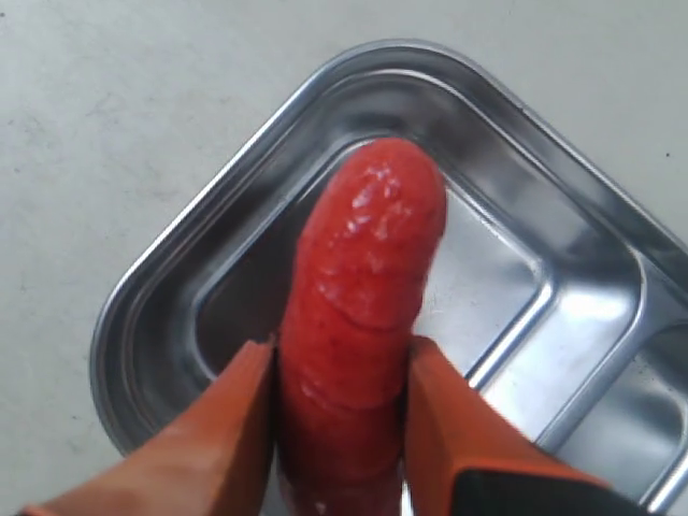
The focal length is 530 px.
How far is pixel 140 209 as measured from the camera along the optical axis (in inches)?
8.11

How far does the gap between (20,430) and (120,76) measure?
0.139m

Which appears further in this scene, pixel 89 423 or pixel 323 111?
pixel 89 423

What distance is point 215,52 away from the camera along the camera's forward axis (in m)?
0.212

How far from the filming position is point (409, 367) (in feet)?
0.340

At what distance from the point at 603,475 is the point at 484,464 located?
180 mm

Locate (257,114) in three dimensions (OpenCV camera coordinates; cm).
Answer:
(-3.4, -4.9, 21.2)

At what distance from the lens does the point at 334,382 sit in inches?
3.78

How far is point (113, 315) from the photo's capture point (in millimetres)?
146

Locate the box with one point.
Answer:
[141,312]

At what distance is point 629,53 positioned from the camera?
0.226 m

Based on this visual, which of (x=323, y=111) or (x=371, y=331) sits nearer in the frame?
(x=371, y=331)

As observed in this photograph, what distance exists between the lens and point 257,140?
0.145 metres

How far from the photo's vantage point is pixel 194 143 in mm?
209

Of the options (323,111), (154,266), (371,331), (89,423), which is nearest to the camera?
(371,331)

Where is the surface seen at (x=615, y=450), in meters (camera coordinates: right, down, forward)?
(0.110, 0.086, 0.215)

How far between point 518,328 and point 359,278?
142 millimetres

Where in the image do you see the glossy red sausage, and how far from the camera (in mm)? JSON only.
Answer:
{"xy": [366, 270], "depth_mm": 91}
